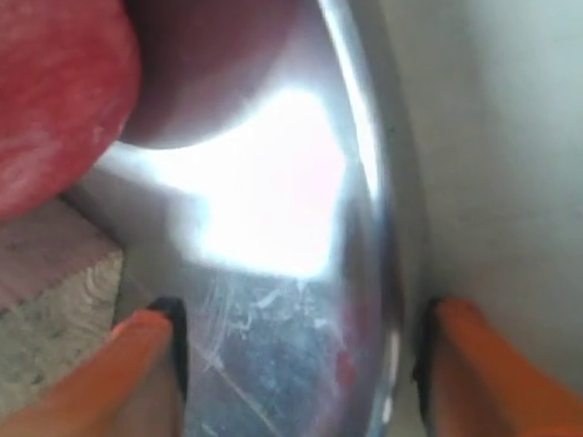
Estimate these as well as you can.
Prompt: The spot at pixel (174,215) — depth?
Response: Roughly 0.165 m.

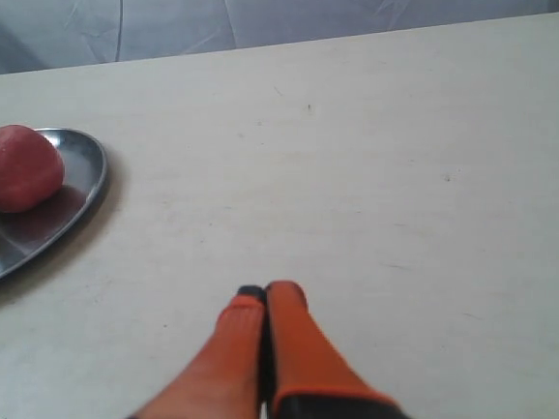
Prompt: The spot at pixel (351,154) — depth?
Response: Roughly 0.449 m.

